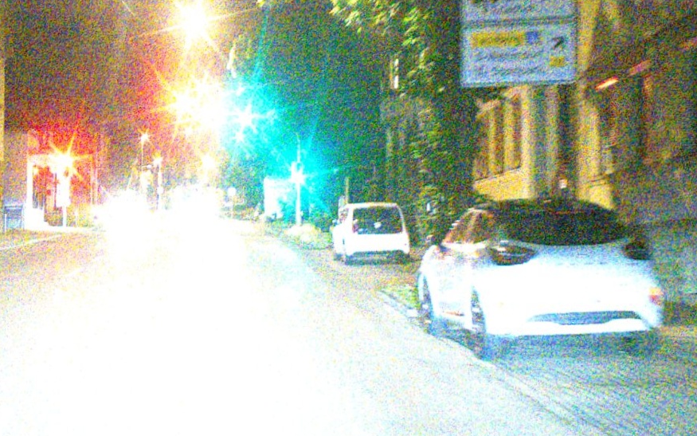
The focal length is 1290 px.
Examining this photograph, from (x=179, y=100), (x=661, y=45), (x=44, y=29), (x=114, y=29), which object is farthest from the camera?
(x=114, y=29)

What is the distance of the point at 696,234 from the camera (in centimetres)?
1842

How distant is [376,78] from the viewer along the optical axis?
56.9 metres

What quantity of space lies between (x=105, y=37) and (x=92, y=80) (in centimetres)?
539

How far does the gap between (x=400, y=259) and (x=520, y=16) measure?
17.4 m

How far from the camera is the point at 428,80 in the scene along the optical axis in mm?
20067

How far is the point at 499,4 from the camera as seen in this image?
57.7 feet

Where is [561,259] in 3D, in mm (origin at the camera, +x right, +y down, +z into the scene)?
(2019, 374, 12597)

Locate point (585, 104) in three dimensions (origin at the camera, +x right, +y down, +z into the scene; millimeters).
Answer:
(4274, -1957, 23999)

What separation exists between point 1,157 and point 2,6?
546cm

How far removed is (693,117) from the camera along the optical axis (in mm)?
18960

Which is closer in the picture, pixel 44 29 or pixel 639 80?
pixel 639 80

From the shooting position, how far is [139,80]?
6636cm

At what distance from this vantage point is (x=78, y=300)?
1955 centimetres

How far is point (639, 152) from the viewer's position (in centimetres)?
2136

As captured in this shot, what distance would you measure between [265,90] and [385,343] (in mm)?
34179

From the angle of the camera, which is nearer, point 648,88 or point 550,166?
point 648,88

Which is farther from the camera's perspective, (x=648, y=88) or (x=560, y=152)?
(x=560, y=152)

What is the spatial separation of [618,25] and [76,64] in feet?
150

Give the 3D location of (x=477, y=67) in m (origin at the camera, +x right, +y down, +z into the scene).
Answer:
(1.72, -1.93, 17.61)

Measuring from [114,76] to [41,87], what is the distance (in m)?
3.90

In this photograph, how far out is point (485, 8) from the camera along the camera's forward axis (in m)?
17.6

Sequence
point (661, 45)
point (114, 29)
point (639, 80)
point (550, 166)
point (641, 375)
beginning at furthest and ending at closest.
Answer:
point (114, 29) → point (550, 166) → point (639, 80) → point (661, 45) → point (641, 375)
